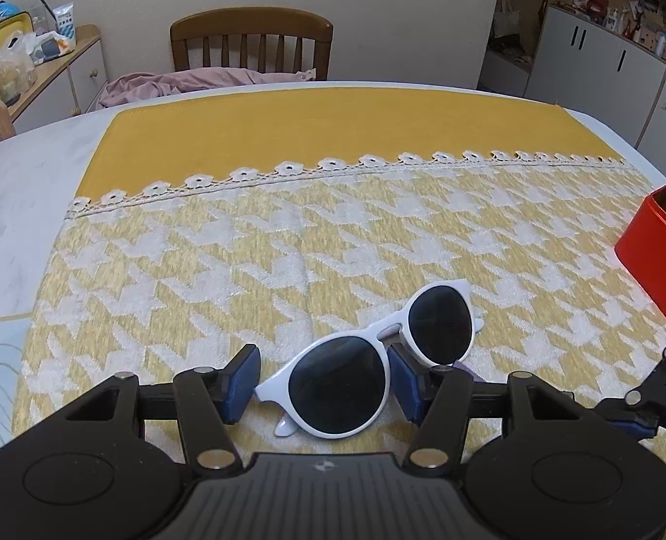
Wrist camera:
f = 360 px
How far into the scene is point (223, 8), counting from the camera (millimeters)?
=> About 752 mm.
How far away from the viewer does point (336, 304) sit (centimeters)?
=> Roughly 19.5 cm from the viewpoint.
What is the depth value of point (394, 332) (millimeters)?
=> 164 mm from the camera.
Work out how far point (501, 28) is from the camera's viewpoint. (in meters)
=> Somewhere near 2.291 m.
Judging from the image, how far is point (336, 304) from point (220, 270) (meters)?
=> roughly 0.070 m
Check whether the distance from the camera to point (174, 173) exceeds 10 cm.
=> Yes
